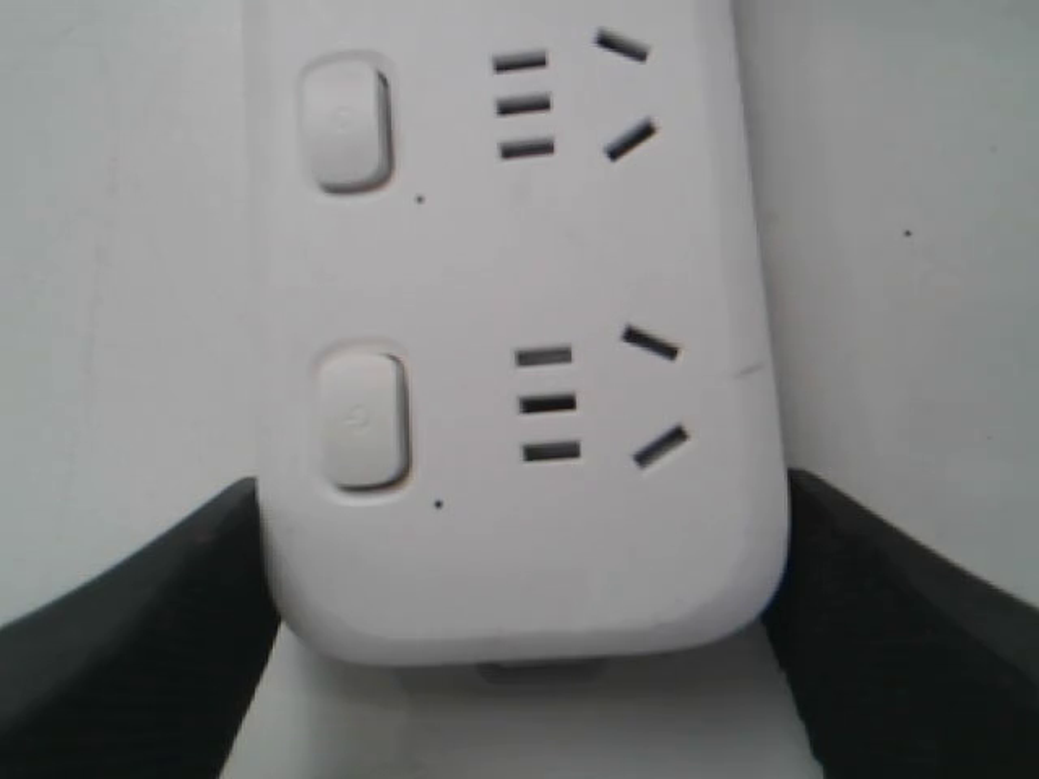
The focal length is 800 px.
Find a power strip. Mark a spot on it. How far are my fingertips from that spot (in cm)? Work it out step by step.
Where the fingertips would meet: at (527, 566), depth ≈ 12.0 cm
Power strip: at (521, 458), depth ≈ 10.0 cm
Forward = object depth - fingertip depth = 10.0 - 12.0 = -2.0 cm
Right of the fingertips ≈ -0.1 cm
Down from the fingertips ≈ -1.9 cm
Distance = √(forward² + right² + down²) = √((-2.0)² + (-0.1)² + (-1.9)²) = 2.8 cm
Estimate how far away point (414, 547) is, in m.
0.10
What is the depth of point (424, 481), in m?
0.10
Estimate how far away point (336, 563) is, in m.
0.10
